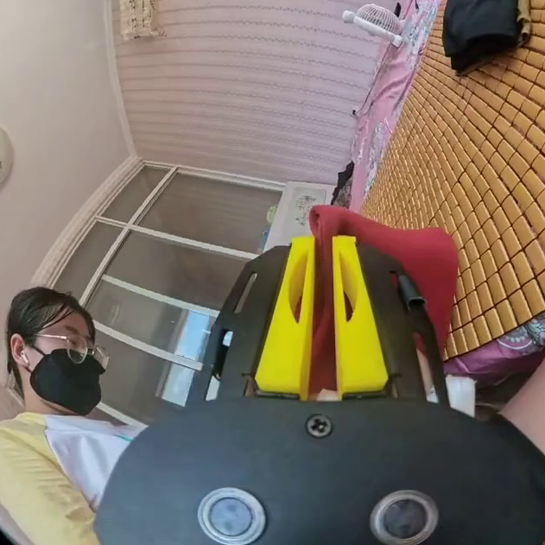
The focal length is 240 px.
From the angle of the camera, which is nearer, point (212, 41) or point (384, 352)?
point (384, 352)

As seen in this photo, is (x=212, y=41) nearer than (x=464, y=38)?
No

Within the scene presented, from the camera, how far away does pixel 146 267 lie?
212.0cm

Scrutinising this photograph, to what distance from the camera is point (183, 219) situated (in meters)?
2.371

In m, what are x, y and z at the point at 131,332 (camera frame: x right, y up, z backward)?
(-1.158, -0.513, -1.831)

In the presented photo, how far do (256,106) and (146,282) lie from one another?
1.807 m

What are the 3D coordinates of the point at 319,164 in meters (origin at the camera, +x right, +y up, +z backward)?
(0.427, 1.034, -2.137)

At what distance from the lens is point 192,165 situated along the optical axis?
8.360 ft

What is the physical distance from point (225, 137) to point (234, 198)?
0.630 m

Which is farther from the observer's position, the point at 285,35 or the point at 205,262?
the point at 205,262

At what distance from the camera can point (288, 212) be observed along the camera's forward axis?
221.4cm

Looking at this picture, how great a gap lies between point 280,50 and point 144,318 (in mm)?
2365

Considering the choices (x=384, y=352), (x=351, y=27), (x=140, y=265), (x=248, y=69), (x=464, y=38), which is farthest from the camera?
(x=140, y=265)

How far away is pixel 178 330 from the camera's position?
1873mm

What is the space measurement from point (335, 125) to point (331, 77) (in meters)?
0.430

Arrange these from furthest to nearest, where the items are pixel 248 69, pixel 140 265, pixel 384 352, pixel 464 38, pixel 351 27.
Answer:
pixel 140 265
pixel 248 69
pixel 351 27
pixel 464 38
pixel 384 352

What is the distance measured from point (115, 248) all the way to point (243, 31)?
2.215 meters

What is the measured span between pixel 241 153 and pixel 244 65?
2.894 ft

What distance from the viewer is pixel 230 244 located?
7.306ft

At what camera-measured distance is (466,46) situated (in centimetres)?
19.3

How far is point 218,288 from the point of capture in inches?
80.24

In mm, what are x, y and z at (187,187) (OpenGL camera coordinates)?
(-979, 907, -2559)

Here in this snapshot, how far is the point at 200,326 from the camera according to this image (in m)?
1.895
